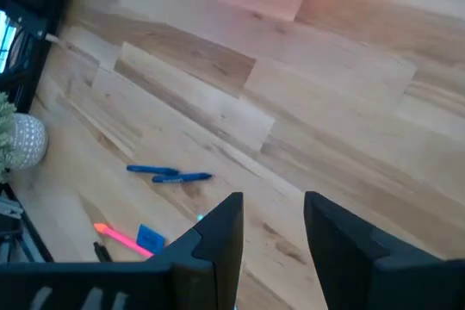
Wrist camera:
- camera image wise should i go up or down to be aiming at the blue eraser at x=151, y=240
Tell me briefly.
- Go down.
- How far do I shift left or right to line up with the blue eraser at x=151, y=240? Round it. Tell me briefly.
- 13 cm left, more or less.
- If the gripper moves 9 cm in the direction it points, is it still short of the blue eraser at x=151, y=240, or not? Return a boolean.
- True
